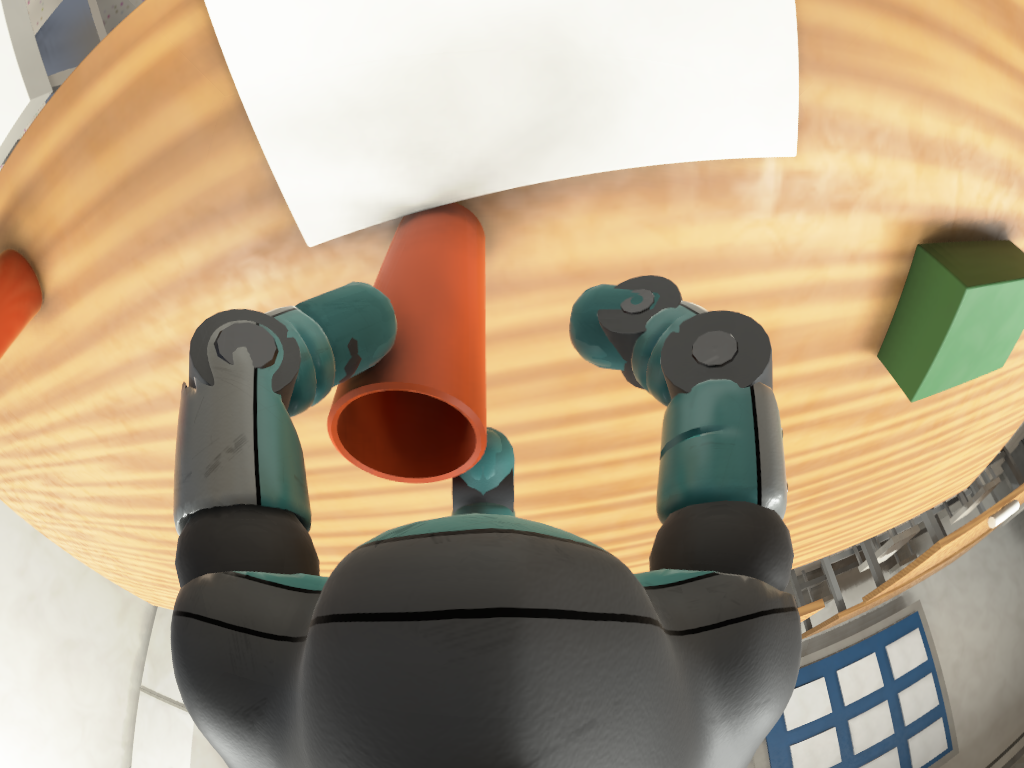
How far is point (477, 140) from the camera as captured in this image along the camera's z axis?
164 mm

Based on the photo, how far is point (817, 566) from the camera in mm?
3867

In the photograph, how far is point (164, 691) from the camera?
198.8 cm

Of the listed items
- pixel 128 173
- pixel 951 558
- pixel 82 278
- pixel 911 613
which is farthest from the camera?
pixel 911 613

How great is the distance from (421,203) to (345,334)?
0.119m

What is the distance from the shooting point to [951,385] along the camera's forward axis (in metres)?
0.237

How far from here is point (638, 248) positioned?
0.727ft

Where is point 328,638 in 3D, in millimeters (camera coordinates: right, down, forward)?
(-15, 20, 28)

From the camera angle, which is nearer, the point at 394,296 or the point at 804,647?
the point at 394,296

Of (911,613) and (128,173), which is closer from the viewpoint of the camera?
(128,173)

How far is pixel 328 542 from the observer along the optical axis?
46.9 centimetres

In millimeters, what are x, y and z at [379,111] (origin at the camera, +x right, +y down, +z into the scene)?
(-57, -117, 150)

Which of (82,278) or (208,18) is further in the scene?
(82,278)

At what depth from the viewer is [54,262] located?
17.6 cm

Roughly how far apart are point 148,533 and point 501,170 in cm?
76.1

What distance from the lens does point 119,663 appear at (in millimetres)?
1975

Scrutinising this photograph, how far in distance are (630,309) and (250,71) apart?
0.620 feet

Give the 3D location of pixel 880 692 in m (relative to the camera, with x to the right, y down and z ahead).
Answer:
(3.967, 3.321, 2.442)

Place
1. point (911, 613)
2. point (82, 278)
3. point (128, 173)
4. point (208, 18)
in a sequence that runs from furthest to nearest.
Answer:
point (911, 613)
point (82, 278)
point (128, 173)
point (208, 18)

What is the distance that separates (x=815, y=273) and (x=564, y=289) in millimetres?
178

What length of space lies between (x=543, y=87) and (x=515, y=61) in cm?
1.7

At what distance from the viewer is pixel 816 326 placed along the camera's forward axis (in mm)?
265

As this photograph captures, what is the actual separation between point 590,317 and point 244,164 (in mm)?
197
